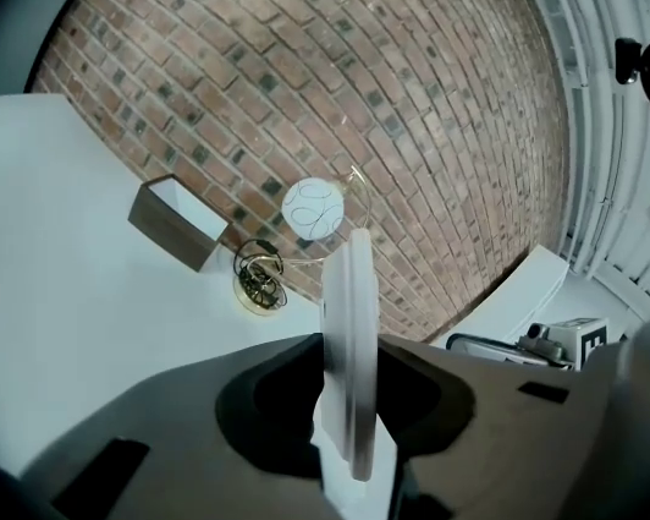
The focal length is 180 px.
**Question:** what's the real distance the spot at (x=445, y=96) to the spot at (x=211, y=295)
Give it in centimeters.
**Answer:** 81.6 centimeters

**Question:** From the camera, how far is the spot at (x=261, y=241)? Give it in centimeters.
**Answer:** 46.2 centimeters

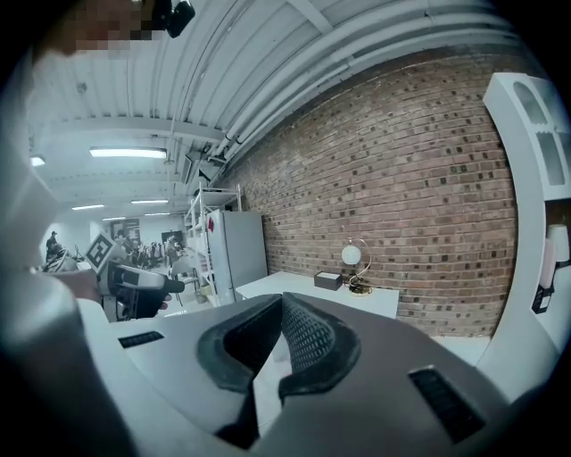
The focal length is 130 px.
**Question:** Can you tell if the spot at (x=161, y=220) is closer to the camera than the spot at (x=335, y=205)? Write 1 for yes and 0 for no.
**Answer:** 0

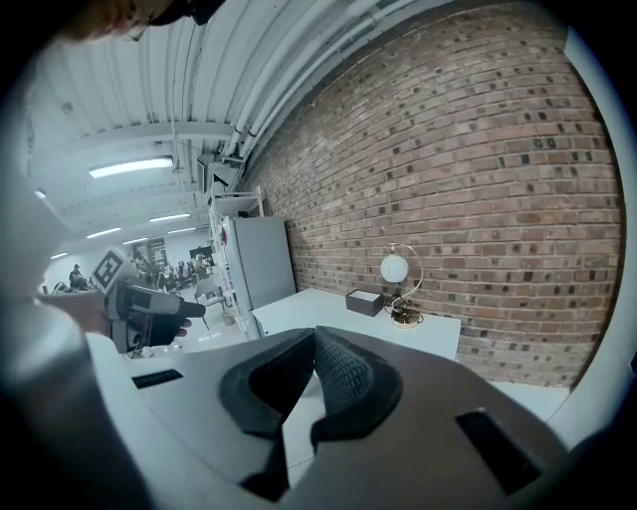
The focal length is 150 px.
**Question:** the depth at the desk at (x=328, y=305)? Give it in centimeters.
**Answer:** 102.0 centimeters

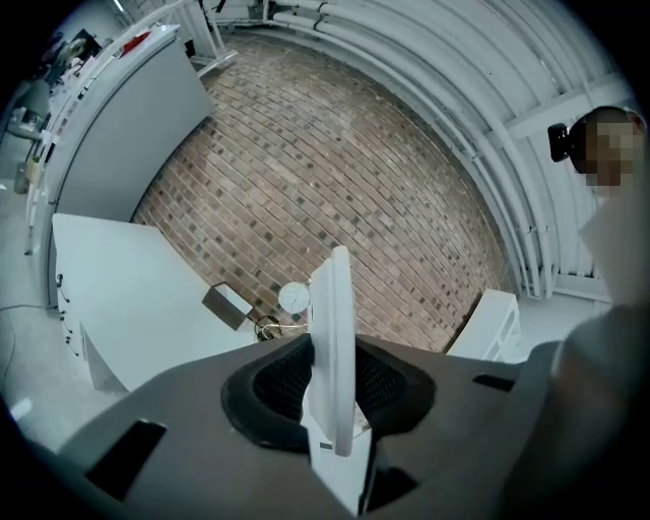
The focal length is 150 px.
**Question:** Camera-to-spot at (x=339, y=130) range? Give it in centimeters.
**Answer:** 73.5 centimeters

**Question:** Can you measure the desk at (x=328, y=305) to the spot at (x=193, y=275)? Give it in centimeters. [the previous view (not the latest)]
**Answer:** 573.0 centimeters

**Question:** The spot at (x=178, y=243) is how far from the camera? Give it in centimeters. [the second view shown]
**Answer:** 439.2 centimeters

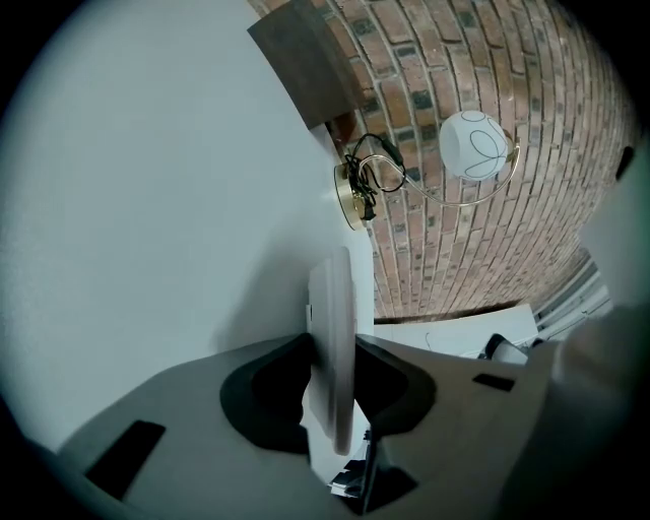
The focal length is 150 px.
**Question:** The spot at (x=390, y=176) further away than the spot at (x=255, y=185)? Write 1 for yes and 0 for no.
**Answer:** 1

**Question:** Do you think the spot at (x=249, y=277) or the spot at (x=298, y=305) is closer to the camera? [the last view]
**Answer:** The spot at (x=249, y=277)

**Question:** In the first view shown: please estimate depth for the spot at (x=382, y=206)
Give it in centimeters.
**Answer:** 53.4 centimeters

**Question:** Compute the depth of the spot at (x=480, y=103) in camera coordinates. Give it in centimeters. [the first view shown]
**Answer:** 35.8 centimeters

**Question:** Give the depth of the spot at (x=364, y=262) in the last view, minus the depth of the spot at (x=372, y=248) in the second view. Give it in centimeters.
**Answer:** -45.8 centimeters

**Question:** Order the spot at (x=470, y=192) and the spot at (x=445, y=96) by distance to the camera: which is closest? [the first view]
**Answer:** The spot at (x=445, y=96)

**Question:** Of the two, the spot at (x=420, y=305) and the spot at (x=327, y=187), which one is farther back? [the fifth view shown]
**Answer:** The spot at (x=420, y=305)

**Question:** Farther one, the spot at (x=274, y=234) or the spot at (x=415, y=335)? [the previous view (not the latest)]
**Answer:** The spot at (x=415, y=335)

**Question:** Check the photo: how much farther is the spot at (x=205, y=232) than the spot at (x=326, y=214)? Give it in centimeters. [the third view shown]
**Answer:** 351.3 centimeters

